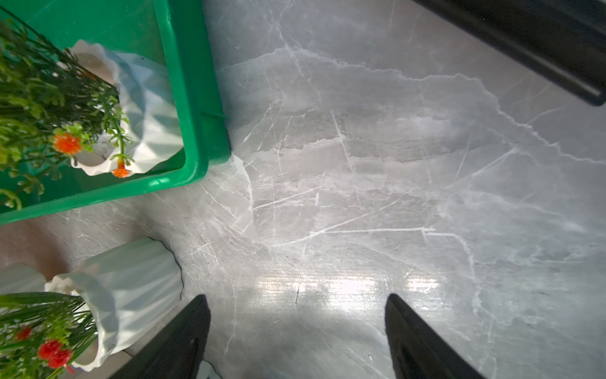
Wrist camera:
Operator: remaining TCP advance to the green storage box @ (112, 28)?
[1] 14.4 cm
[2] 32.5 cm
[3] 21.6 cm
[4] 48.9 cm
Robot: [3]
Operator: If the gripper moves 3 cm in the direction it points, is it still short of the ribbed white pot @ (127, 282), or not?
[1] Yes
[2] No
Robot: [1]
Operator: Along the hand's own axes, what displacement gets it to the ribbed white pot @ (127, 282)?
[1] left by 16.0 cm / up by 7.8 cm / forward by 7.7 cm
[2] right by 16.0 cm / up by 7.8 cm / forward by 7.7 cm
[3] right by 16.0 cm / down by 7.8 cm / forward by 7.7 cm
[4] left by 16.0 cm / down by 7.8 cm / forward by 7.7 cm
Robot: [4]
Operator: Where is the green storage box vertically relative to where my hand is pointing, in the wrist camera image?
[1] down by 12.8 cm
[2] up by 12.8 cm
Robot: [2]
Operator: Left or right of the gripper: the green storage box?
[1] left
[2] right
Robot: [1]
